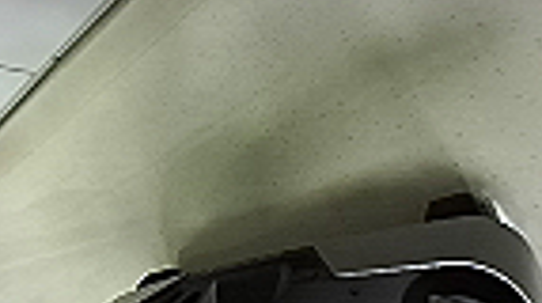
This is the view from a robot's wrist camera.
**Quick one: depth of the speckled beige floor seen at (x=335, y=100) (millimeters)? Just the number.**
622

